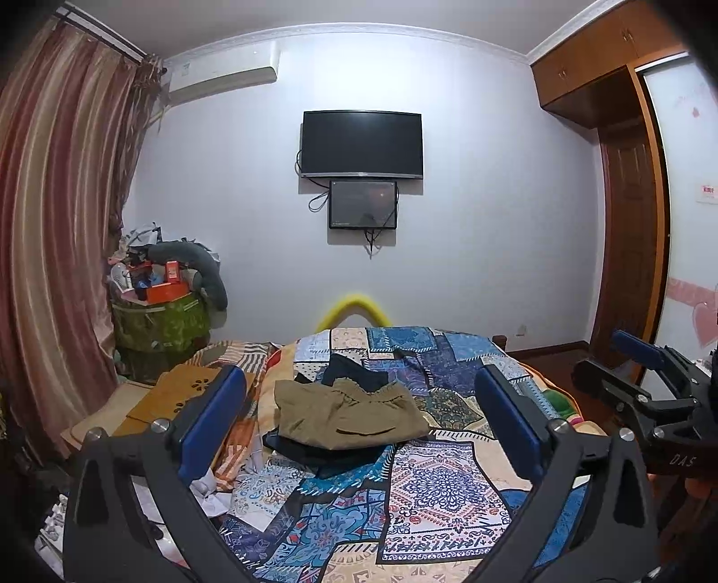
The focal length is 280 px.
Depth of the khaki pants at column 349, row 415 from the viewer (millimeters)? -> Roughly 538 mm from the viewpoint.
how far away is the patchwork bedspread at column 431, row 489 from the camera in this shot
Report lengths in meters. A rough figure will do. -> 0.32 m.
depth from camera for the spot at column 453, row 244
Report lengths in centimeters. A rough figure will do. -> The spot at column 453, row 244 sits about 168 cm away.
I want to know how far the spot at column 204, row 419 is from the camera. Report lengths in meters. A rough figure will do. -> Close to 0.08 m.
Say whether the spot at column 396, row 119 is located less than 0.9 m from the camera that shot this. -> no
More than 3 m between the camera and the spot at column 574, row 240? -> no
